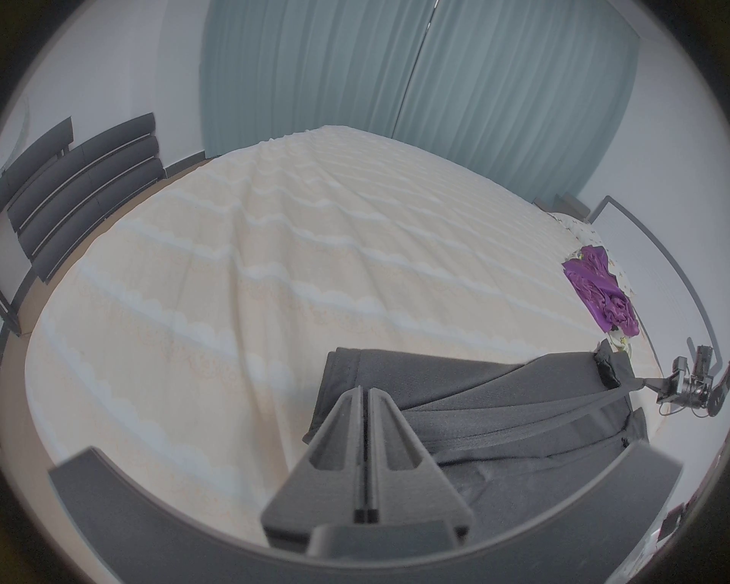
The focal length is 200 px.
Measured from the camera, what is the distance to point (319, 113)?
1.09 m

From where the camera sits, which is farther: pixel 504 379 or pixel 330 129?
pixel 330 129

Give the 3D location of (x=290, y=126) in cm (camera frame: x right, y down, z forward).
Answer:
(-55.7, -125.9, 117.9)

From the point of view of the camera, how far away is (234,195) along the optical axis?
0.740 ft

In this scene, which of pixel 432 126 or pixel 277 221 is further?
pixel 432 126

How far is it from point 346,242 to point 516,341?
0.22m

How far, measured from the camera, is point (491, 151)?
1.08 m

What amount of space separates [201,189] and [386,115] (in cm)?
136.5

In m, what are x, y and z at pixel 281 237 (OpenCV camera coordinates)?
(-0.086, -0.056, 0.193)

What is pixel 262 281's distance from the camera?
154 millimetres

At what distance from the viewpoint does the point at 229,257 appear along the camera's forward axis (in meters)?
0.16

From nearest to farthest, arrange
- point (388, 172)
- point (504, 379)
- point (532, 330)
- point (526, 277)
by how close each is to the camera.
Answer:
point (504, 379), point (532, 330), point (526, 277), point (388, 172)

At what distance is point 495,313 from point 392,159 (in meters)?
0.56

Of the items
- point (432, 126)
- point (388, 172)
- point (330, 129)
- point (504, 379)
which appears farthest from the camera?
point (432, 126)

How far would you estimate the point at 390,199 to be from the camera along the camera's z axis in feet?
1.05

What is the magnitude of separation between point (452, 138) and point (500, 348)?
151.3 cm

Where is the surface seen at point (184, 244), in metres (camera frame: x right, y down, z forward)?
(-0.185, -0.049, 0.157)

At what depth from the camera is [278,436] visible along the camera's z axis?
0.09 metres

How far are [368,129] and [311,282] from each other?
1.48 m

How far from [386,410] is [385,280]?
0.14 meters

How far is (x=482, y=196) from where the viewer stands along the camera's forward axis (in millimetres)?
566

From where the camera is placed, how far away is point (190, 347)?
0.11 m

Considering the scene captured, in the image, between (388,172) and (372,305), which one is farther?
(388,172)
